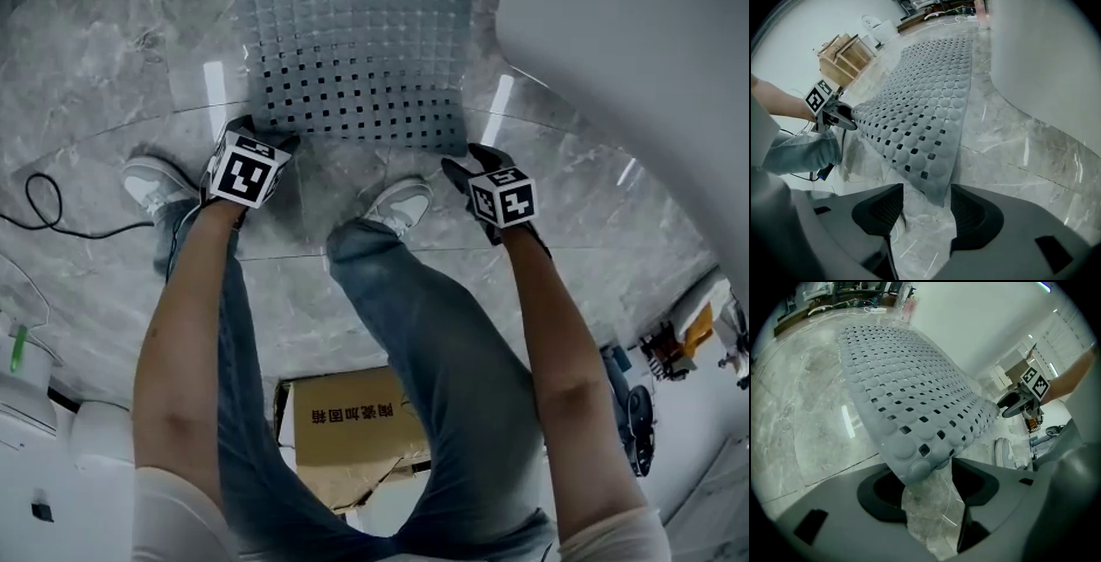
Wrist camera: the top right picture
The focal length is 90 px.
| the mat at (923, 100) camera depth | 16.5 cm |
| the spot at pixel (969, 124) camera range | 15.2 cm |
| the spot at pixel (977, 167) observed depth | 12.6 cm |
